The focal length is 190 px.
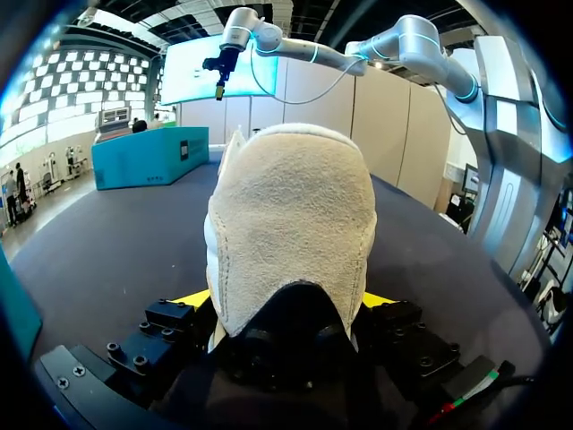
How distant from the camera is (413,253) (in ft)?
0.668

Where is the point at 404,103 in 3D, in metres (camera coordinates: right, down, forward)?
(1.535, -1.492, 1.740)

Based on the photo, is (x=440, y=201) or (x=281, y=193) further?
(x=440, y=201)

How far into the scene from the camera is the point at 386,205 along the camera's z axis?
0.357 metres

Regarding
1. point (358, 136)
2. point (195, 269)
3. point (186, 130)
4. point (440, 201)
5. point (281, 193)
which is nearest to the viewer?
point (281, 193)

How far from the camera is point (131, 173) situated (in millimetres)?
360

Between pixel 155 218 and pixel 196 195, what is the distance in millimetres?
106

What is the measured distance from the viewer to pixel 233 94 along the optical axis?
127.4 cm

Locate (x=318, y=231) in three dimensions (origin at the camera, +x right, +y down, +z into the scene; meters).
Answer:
(0.011, 0.004, 0.062)

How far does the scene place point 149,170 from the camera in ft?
1.202

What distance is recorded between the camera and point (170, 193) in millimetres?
340

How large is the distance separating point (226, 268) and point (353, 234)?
1.85 inches

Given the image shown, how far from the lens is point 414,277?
164 millimetres

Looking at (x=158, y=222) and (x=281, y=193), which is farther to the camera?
(x=158, y=222)

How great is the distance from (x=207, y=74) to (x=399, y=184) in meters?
2.600

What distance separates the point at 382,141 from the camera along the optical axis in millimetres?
2010

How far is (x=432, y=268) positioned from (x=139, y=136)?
24.00 inches

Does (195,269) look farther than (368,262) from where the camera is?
No

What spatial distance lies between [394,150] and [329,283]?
2.593 meters

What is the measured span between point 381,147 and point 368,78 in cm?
91.2

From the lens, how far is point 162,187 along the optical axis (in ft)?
1.228

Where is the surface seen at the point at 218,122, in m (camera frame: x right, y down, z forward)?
(-0.851, -1.247, 2.103)

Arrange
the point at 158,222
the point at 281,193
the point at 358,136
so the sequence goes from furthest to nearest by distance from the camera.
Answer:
the point at 358,136, the point at 158,222, the point at 281,193
